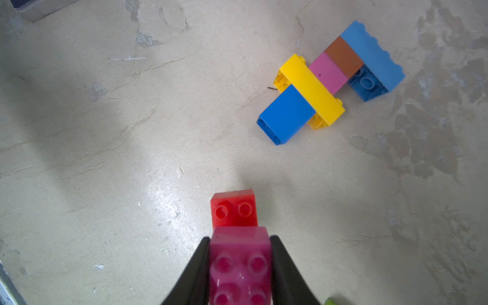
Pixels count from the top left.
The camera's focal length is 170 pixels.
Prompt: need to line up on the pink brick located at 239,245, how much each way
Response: 0.1 cm to the left; 1.6 cm up

